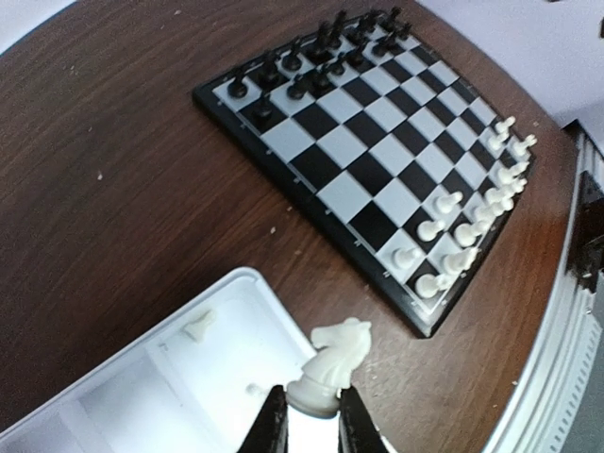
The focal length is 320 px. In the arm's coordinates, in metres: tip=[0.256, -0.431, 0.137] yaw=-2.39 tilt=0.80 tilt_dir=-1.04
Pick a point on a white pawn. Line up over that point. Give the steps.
White pawn: at (428, 228)
Spot straight below the gripper: (313, 400)
Gap right in the image ~ 0.117 m
Gap up in the image ~ 0.107 m
Image right, in the arm's axes = (cos(yaw), sin(yaw)) = (cos(-2.39), sin(-2.39)) = (-0.731, -0.683)
Image up, in the arm's axes = (-sin(yaw), cos(yaw)) = (0.683, -0.731)
Move = gap right * image right + gap up * image up = 0.117 * (-0.731, -0.683) + 0.107 * (0.683, -0.731) = (-0.012, -0.158) m
New position = tip + move = (0.256, -0.431) + (-0.012, -0.158) = (0.244, -0.589) m
Distance to move = sqrt((-0.012)**2 + (-0.158)**2) = 0.158 m
Lined up already (within 0.02 m)? 0.158 >= 0.02, so no
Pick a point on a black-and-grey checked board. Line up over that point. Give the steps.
Black-and-grey checked board: at (363, 153)
Spot straight below the gripper: (313, 400)
Gap right in the image ~ 0.065 m
Gap up in the image ~ 0.171 m
Image right, in the arm's axes = (cos(yaw), sin(yaw)) = (cos(-2.39), sin(-2.39)) = (-0.731, -0.683)
Image up, in the arm's axes = (-sin(yaw), cos(yaw)) = (0.683, -0.731)
Move = gap right * image right + gap up * image up = 0.065 * (-0.731, -0.683) + 0.171 * (0.683, -0.731) = (0.069, -0.169) m
New position = tip + move = (0.256, -0.431) + (0.069, -0.169) = (0.325, -0.600) m
Distance to move = sqrt(0.069**2 + (-0.169)**2) = 0.183 m
Lined up already (within 0.02 m)? 0.183 >= 0.02, so no
